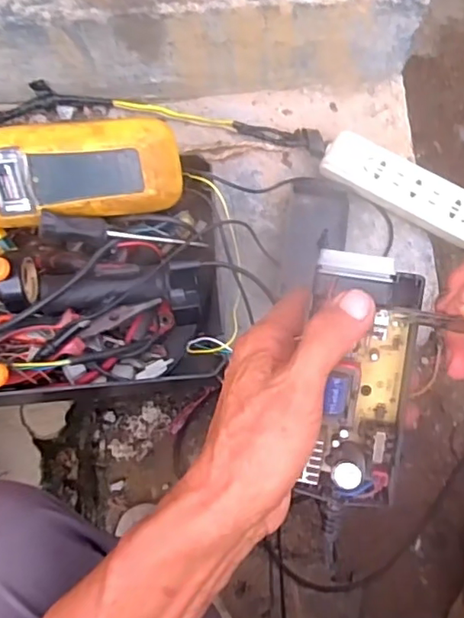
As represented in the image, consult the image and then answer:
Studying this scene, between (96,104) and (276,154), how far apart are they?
0.21 meters

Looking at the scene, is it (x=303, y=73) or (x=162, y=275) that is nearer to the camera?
(x=162, y=275)

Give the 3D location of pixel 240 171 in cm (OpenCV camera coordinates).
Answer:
(1.2, -15.3, 60.2)

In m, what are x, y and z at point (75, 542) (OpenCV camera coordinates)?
(-0.097, 0.146, 0.373)

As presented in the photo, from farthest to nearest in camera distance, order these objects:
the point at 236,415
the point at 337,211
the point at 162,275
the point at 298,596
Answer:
1. the point at 298,596
2. the point at 337,211
3. the point at 162,275
4. the point at 236,415

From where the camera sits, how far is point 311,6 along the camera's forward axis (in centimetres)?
50.7

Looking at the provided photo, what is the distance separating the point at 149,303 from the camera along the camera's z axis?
0.52m

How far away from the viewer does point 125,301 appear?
1.649ft

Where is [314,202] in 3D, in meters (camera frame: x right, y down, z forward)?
(0.090, -0.116, 0.582)

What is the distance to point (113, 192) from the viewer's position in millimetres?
491

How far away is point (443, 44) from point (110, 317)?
0.77 m

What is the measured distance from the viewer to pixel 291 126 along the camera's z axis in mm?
615

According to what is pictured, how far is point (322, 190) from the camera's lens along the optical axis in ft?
1.91

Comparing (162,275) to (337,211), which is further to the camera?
(337,211)

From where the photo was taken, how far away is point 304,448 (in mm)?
277

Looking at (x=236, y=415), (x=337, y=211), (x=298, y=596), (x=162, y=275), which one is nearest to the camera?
(x=236, y=415)

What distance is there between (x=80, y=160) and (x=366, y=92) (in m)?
0.34

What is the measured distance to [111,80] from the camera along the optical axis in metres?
0.60

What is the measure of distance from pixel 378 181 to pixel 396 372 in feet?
1.00

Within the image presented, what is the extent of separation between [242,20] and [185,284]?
261mm

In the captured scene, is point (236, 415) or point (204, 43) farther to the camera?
point (204, 43)

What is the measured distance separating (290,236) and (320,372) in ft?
1.08

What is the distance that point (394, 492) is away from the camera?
2.444ft
